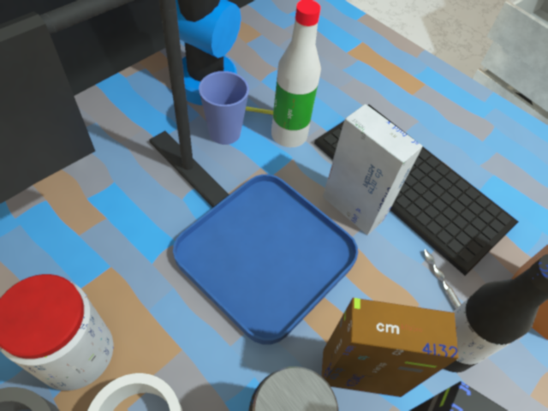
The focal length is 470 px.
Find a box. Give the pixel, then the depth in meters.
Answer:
(388,347), 0.415 meters

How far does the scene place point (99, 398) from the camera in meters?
0.487

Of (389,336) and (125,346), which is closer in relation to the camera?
(389,336)

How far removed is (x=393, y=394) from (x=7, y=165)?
1.588 feet

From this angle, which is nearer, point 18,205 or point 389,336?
point 389,336

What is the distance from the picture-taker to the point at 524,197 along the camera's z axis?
0.734 metres

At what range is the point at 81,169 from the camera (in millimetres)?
701

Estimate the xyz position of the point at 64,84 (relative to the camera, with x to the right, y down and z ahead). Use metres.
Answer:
(-0.198, -0.114, 0.444)

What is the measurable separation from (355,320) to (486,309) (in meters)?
0.141

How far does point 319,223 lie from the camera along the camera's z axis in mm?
677

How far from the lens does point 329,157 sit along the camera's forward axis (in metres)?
0.748

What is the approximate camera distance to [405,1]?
2086mm

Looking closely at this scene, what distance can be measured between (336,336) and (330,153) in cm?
33.0

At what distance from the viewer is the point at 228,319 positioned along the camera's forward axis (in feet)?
1.944

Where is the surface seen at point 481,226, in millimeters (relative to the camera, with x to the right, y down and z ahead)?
(299, 30, 678)

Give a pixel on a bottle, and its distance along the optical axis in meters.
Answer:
(297, 79), 0.637 meters

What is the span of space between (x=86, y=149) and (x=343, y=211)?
35.8 centimetres

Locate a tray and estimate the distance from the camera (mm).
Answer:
[265, 257], 641 mm

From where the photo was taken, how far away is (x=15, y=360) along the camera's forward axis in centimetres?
43.6

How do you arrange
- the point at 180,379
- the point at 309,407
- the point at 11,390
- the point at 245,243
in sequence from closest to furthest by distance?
the point at 309,407
the point at 11,390
the point at 180,379
the point at 245,243
